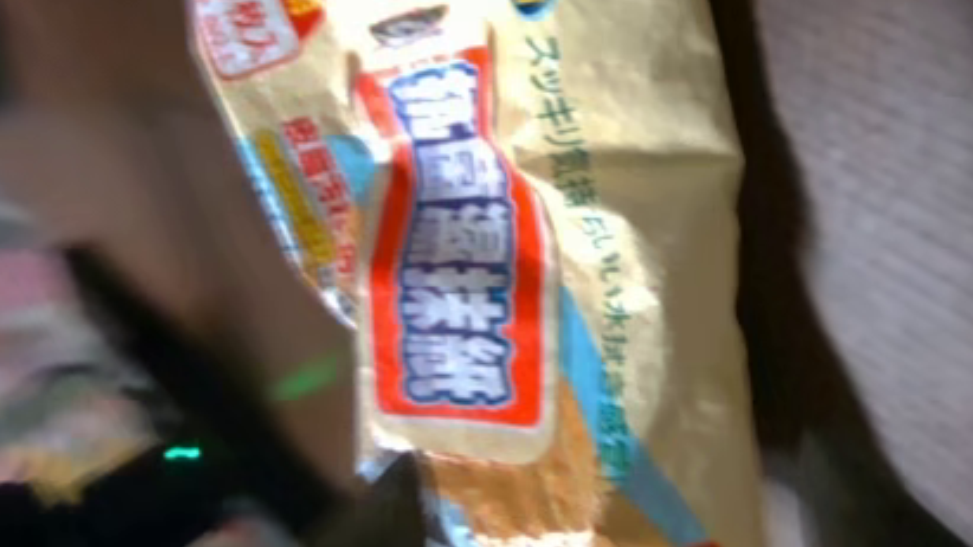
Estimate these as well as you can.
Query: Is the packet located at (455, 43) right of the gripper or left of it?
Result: left
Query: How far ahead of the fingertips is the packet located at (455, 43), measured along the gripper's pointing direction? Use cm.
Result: 8.3 centimetres or so.
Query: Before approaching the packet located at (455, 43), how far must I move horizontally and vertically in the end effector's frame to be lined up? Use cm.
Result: Go 2.8 centimetres to the left and 3.9 centimetres up.
